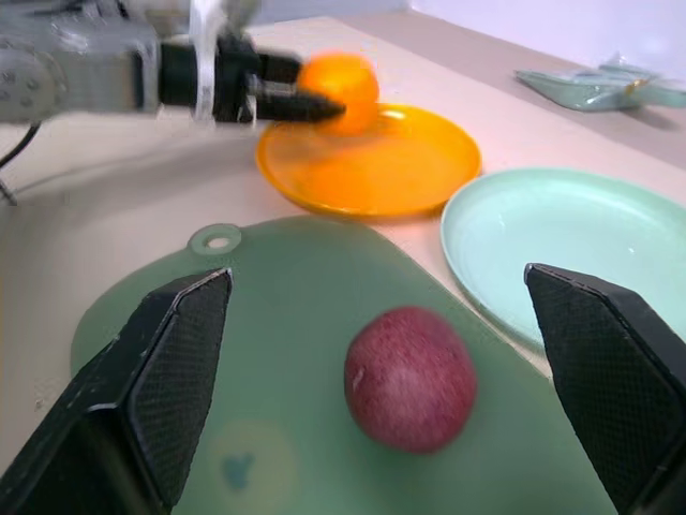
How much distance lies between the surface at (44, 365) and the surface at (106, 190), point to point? approximately 177 mm
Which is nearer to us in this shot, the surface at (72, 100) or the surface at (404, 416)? the surface at (404, 416)
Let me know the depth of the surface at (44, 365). approximately 235 mm
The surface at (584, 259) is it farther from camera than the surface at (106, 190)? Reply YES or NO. NO
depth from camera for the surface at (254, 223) approximately 330 mm
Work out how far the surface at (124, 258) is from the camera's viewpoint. approximately 301 mm
